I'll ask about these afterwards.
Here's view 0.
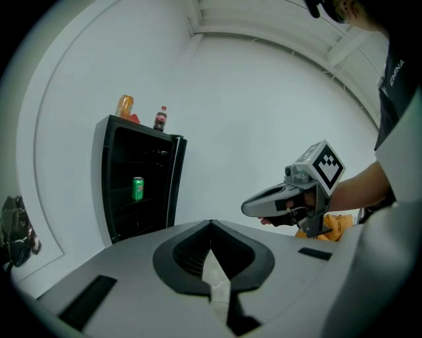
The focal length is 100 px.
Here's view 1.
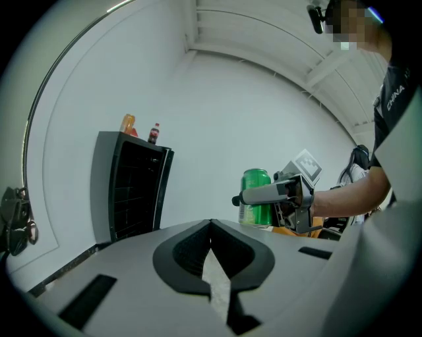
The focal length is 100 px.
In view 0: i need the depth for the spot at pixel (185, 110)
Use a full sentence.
The spot at pixel (185, 110) has a depth from the camera of 847 millimetres.
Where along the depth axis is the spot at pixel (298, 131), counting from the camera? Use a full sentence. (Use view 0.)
The depth of the spot at pixel (298, 131) is 713 millimetres.
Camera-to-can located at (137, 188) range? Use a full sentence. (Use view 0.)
By my estimate, the can located at (137, 188) is 448 millimetres from the camera.
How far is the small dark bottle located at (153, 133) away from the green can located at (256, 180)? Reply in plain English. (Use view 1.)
Straight-line distance, the small dark bottle located at (153, 133) to the green can located at (256, 180): 710 millimetres.
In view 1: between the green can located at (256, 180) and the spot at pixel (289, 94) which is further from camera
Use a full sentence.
For the green can located at (256, 180) versus the spot at pixel (289, 94), the deeper object is the spot at pixel (289, 94).
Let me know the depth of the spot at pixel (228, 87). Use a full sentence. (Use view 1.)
Measured from the camera, the spot at pixel (228, 87) is 1019 millimetres away.
